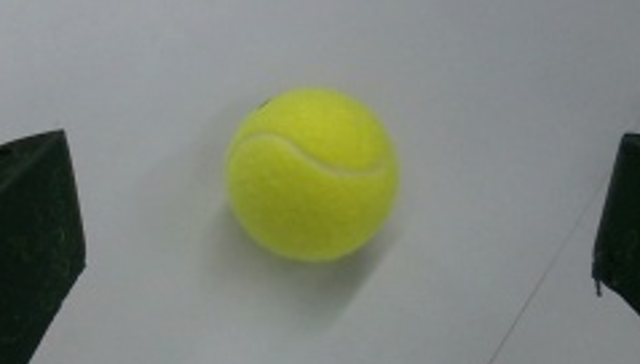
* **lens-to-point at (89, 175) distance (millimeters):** 241
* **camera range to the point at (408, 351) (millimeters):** 231
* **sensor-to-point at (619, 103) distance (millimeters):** 342
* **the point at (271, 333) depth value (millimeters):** 222
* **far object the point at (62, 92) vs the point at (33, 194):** point at (62, 92)
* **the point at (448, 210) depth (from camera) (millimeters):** 273
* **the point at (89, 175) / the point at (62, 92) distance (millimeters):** 47
